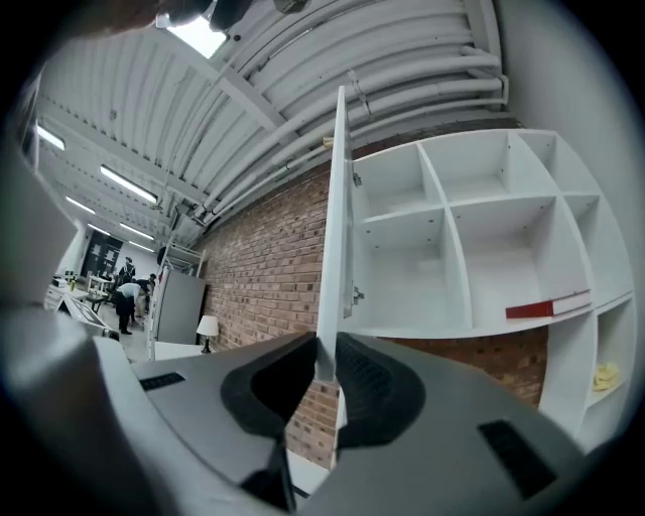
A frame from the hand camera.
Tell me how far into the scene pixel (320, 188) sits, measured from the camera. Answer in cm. about 111.1 centimetres
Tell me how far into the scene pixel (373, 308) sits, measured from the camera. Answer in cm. about 56.9 centimetres
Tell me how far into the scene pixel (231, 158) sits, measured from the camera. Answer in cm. about 152.1 centimetres
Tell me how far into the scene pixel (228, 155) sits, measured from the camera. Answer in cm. about 147.6 centimetres
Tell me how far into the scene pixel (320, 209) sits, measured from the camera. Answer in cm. about 102.8 centimetres
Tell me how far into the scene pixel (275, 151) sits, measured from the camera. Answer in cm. about 136.4 centimetres
